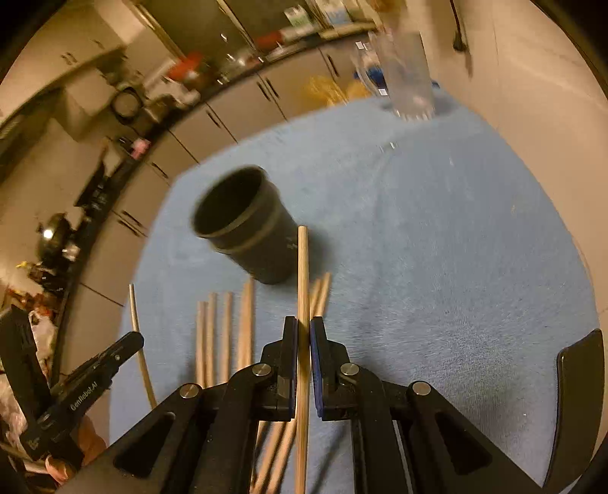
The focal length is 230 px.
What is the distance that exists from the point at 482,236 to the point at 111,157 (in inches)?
82.02

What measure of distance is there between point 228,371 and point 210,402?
0.17 meters

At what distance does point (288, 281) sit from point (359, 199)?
0.12 m

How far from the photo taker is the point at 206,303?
0.28 metres

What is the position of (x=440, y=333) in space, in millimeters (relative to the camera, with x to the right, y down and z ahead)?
(114, 56, 157)

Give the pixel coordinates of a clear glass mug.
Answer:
(406, 76)

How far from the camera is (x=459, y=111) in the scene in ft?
0.87

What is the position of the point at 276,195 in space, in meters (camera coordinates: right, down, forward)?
(-0.019, -0.055, 0.183)

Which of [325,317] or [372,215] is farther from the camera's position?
[372,215]

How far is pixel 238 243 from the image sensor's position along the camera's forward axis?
174 mm

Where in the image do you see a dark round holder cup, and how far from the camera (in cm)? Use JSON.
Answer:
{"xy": [243, 224], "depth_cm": 16.2}

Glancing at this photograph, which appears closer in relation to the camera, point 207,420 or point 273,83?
point 207,420

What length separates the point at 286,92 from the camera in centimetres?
107.5

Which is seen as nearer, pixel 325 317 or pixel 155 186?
pixel 325 317

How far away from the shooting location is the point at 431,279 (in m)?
0.18

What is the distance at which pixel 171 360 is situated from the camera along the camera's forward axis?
255mm

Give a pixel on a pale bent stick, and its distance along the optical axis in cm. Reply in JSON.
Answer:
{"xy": [144, 372], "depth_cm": 17.4}

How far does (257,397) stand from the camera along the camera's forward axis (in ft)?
0.23

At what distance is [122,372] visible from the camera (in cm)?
28.8

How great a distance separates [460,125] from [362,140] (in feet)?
0.55
